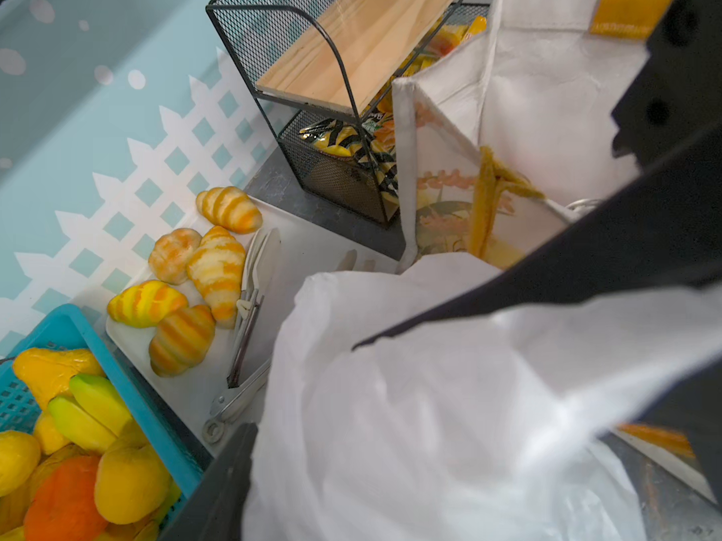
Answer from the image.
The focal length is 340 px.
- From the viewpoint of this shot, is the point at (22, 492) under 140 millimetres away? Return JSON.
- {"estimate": false}
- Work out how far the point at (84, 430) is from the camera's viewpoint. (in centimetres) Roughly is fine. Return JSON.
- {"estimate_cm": 32}
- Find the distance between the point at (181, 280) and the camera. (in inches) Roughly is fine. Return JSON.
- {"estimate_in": 18}
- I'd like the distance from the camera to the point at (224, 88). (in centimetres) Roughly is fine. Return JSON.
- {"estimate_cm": 49}
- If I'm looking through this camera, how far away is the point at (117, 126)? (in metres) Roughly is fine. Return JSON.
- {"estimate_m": 0.38}
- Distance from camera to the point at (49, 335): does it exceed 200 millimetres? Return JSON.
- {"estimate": true}
